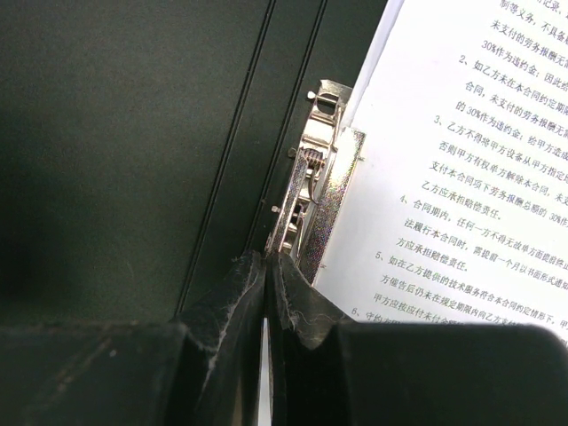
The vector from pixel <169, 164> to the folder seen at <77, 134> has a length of 36 millimeters.
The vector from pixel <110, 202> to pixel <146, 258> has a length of 26 millimeters.
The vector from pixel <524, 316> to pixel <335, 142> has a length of 125 millimeters.
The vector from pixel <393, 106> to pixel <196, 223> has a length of 94 millimeters.
